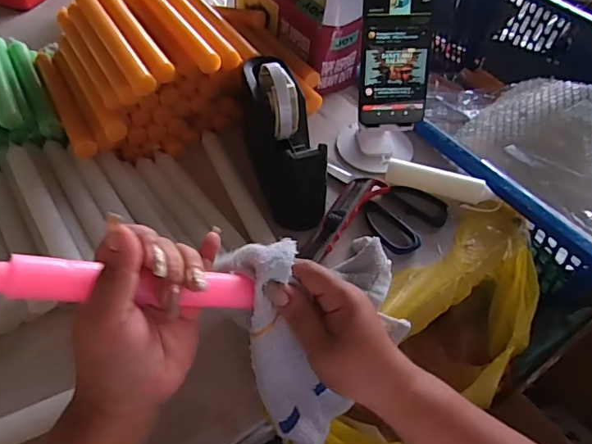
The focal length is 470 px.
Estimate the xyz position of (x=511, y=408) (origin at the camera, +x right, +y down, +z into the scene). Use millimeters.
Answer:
(222, 192, 500)

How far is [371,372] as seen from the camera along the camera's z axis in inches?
12.79

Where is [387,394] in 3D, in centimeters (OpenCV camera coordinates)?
(6.2, 11.6, 32.6)

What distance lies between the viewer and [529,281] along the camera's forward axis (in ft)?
1.80

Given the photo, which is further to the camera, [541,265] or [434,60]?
[434,60]

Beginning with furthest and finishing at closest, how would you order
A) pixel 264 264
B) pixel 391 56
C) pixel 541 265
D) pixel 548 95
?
1. pixel 548 95
2. pixel 541 265
3. pixel 391 56
4. pixel 264 264

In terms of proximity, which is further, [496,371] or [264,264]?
[496,371]

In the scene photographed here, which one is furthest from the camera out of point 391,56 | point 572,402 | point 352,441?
point 572,402

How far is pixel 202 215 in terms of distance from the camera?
50.3 centimetres

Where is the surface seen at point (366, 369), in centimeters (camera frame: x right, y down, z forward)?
(4.8, 9.9, 32.4)

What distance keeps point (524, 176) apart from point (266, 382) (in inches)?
18.85

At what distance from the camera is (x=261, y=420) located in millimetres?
388

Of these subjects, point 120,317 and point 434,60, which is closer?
point 120,317

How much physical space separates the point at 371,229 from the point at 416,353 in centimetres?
15.8

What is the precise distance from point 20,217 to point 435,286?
41.6 centimetres

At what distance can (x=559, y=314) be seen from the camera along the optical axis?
0.97 metres

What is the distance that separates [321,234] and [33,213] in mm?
287

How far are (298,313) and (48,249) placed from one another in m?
0.26

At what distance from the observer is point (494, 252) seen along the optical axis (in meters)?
0.51

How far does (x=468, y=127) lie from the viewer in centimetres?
72.2

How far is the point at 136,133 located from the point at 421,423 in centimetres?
42.9

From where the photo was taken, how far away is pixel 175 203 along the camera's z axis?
51.0 centimetres

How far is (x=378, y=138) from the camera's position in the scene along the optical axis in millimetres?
598
